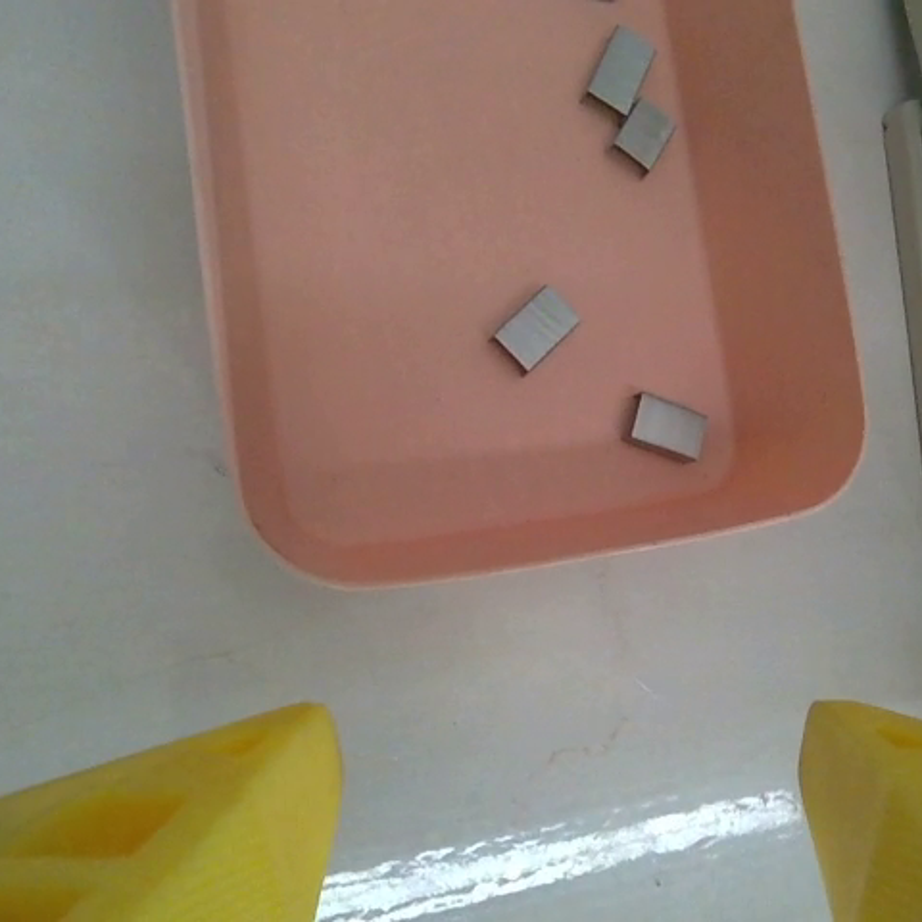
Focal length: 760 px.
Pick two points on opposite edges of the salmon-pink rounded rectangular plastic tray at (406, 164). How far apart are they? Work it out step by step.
Physical size ~ 13.0 cm
Edges: (208, 302), (833, 224)
Apparent size = sqrt((833 - 208)**2 + (302 - 224)**2) = 630 px
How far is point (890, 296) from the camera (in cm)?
22.5
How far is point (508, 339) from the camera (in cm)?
17.8
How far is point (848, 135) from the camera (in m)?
0.228
